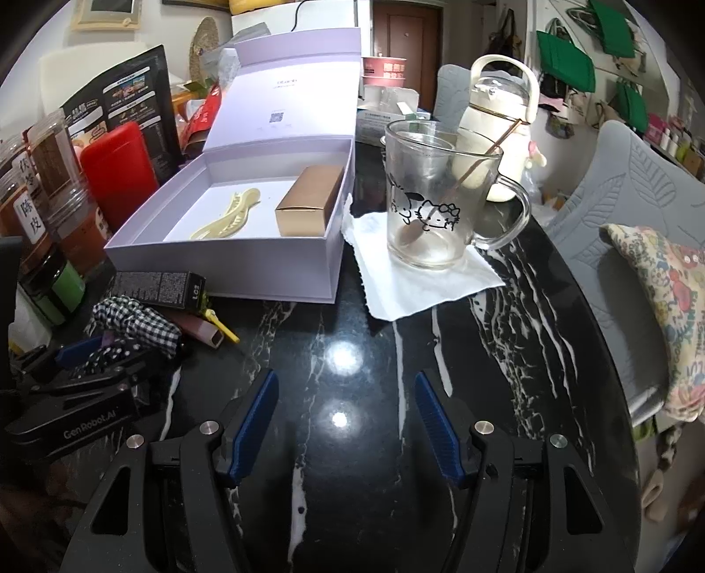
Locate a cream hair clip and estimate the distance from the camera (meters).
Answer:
(229, 218), 0.248 meters

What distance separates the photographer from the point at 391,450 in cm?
13.3

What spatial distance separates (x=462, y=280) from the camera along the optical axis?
0.695 feet

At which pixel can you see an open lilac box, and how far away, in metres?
(247,269), 0.183 metres

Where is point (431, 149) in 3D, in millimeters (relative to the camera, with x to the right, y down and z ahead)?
(50, -89, 136)

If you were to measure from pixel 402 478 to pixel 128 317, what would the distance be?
209 mm

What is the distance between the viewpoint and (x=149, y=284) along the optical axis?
16.8cm

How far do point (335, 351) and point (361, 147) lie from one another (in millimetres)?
402

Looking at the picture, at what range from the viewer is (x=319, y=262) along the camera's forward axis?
173 millimetres

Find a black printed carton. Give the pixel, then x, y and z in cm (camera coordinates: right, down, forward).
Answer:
[159,289], at (-13.6, -0.8, 16.4)

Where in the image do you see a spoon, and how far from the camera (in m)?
(411, 233), 0.195 m

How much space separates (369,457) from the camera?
0.431 ft

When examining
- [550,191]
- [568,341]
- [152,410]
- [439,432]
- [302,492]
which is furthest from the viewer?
[550,191]

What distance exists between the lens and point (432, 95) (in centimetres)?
276.1

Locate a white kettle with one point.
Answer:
(498,128)

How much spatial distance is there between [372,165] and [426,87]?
3652 mm

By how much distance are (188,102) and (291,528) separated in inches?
28.00

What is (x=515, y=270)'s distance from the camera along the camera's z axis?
222mm

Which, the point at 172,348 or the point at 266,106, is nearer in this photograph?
the point at 172,348

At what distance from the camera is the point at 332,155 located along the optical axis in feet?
1.037

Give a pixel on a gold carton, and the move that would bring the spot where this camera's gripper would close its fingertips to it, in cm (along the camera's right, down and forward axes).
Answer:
[309, 201], offset (-3.3, -12.2, 9.1)

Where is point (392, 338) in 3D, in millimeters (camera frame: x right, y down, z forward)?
(31, 25, 181)

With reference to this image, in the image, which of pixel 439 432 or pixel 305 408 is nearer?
pixel 439 432
